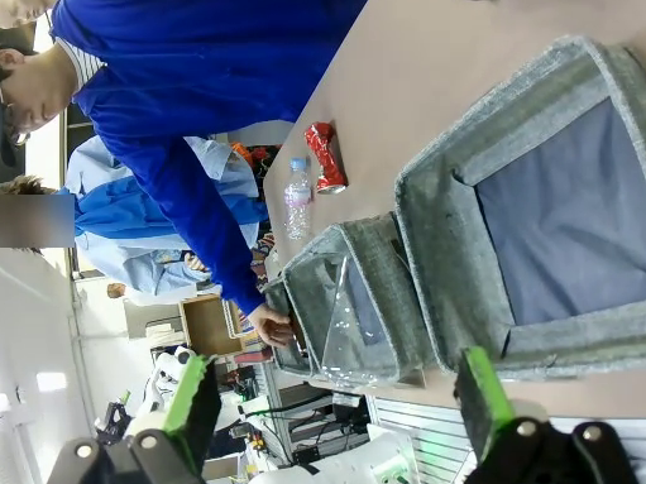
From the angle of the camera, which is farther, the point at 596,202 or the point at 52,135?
the point at 52,135

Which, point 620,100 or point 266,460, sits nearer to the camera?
point 620,100

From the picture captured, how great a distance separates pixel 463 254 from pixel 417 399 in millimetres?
309

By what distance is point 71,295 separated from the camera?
5.323 meters

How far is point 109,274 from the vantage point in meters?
1.449

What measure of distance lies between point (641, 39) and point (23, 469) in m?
3.695

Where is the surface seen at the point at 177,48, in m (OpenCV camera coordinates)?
(-0.251, -0.331, 0.707)

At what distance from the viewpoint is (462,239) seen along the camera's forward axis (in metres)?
0.497

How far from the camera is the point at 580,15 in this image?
308 millimetres

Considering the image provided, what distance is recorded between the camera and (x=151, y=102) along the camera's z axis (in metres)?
0.805

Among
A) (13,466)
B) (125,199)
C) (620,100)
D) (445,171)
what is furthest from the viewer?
(13,466)

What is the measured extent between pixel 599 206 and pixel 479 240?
16.4cm

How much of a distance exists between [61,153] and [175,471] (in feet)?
14.699

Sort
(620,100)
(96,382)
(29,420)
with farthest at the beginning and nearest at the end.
(96,382)
(29,420)
(620,100)

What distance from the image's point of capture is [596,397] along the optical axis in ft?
1.174

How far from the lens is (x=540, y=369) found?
32.3 centimetres

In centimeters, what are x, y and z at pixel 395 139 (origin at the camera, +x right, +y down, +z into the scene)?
(10.2, -14.5, 62.8)

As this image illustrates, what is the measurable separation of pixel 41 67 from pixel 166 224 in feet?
2.295

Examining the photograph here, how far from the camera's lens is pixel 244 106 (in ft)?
2.942

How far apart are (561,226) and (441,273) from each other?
5.87 inches

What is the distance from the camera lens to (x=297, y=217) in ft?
3.430

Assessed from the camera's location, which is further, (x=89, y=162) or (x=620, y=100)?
(x=89, y=162)

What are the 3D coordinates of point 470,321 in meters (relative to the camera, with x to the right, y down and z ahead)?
(0.161, 0.087, 0.474)
